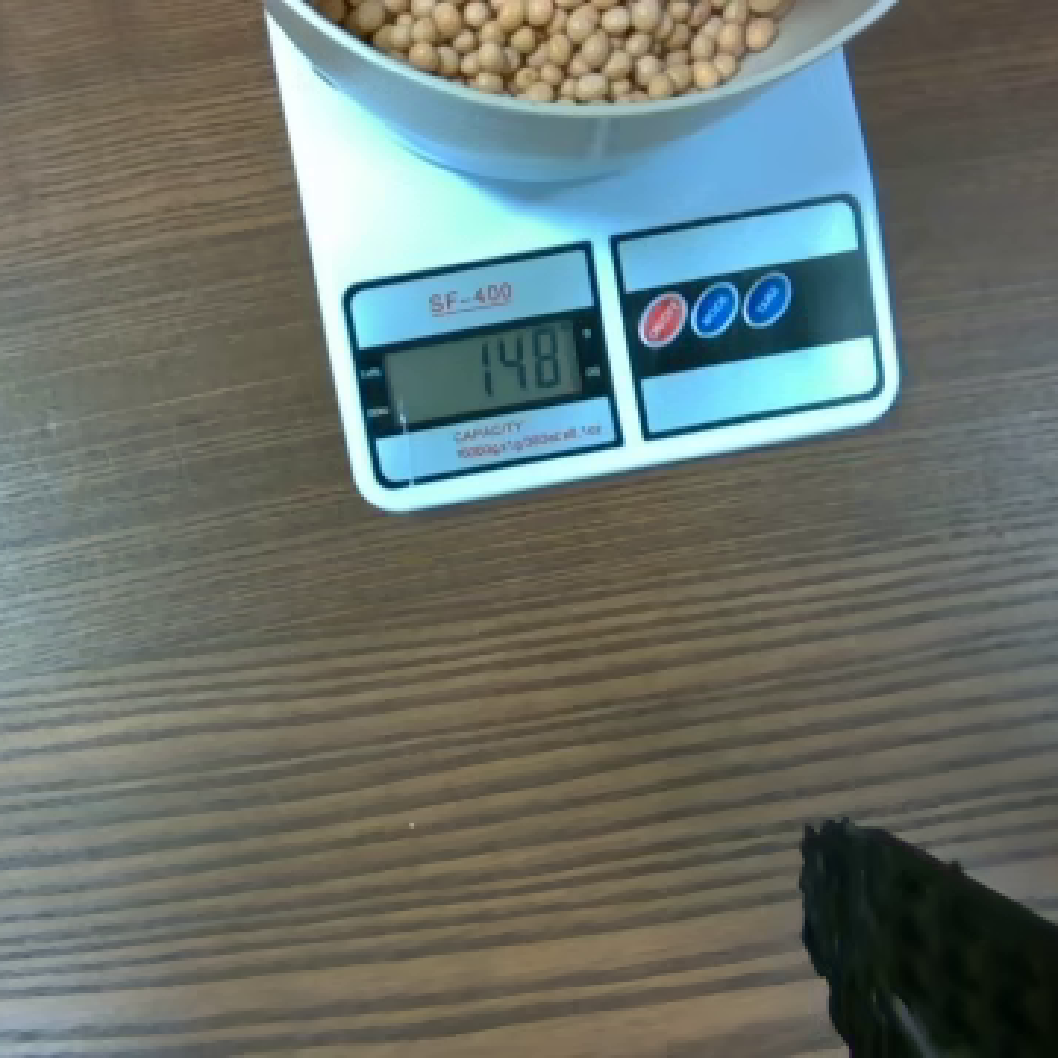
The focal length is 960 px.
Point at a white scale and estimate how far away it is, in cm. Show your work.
Location: (630, 321)
Opposite edges: (317, 272), (869, 170)
Span in the image = sqrt((869 - 317)^2 + (272 - 170)^2) = 561 px
Actual span ≈ 15.1 cm
Depth = focal length * actual span / span in the image = 960 * 15.1 / 561 = 25.8 cm
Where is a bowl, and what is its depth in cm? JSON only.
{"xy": [498, 136], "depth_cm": 19.1}
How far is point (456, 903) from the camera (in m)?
0.271
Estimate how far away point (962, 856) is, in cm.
27.0
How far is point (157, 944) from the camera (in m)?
0.271
